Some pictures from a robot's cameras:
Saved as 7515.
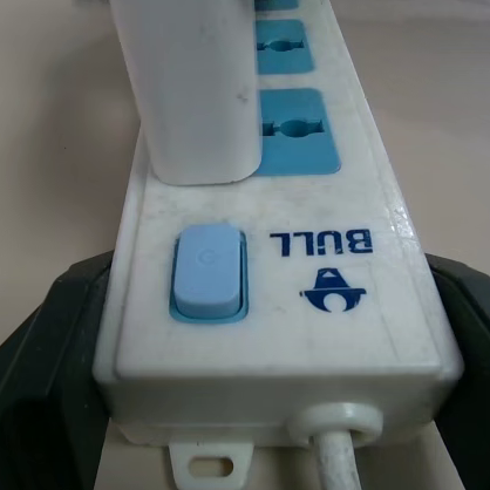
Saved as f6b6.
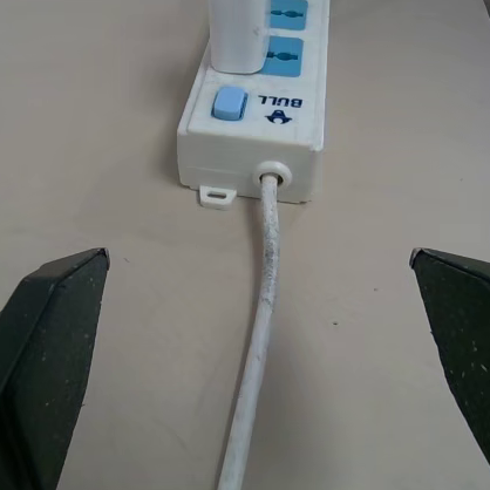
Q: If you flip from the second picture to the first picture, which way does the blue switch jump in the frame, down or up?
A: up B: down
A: B
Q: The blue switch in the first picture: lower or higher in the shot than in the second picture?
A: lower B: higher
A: A
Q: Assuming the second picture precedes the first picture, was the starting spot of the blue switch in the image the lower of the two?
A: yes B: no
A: B
